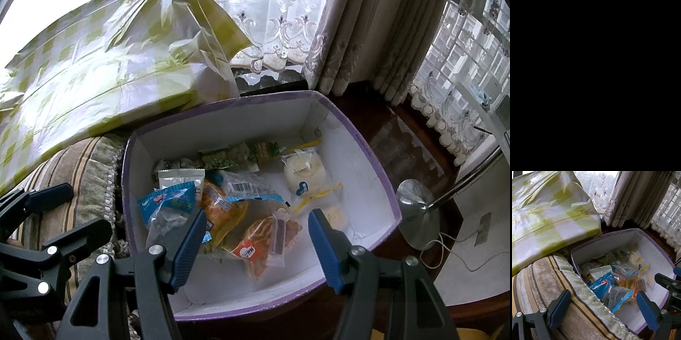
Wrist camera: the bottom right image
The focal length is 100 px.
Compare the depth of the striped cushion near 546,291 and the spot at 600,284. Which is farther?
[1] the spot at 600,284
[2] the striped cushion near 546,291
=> [1] the spot at 600,284
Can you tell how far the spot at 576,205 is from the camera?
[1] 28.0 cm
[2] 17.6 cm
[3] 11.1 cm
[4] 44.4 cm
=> [1] 28.0 cm
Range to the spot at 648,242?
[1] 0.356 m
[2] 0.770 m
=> [1] 0.356 m
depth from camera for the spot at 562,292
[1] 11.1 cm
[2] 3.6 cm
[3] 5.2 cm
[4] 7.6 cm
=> [1] 11.1 cm
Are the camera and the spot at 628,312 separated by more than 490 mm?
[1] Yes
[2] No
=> [2] No
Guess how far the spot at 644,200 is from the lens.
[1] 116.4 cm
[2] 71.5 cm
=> [1] 116.4 cm
